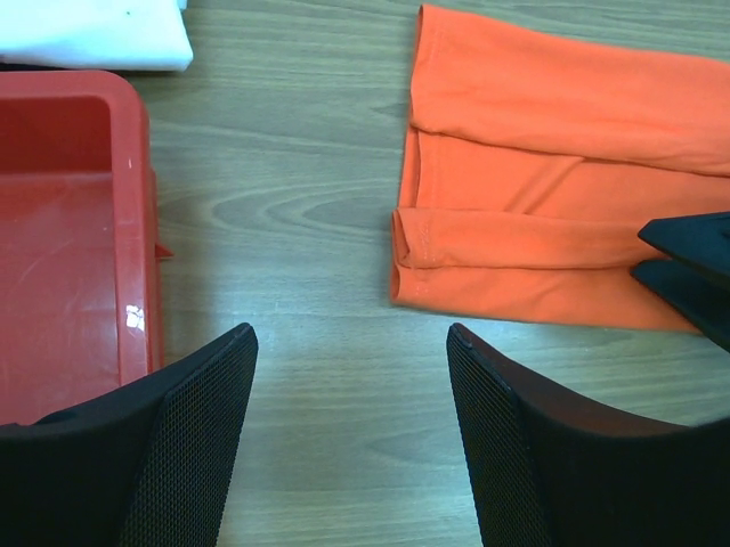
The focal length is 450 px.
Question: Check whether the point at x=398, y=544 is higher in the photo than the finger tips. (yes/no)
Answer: No.

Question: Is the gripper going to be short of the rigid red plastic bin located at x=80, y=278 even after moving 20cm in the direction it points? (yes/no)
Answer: no

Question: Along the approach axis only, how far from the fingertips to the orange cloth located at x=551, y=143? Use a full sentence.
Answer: The remaining forward travel before the fingers are even with the orange cloth is 19.0cm.

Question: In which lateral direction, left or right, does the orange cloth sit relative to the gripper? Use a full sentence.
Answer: The orange cloth is positioned to the gripper's right.

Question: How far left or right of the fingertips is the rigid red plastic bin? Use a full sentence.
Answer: The left/right gap between the gripper fingers and the rigid red plastic bin measures 16.1cm left.

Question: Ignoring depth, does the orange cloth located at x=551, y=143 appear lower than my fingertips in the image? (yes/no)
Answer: No.

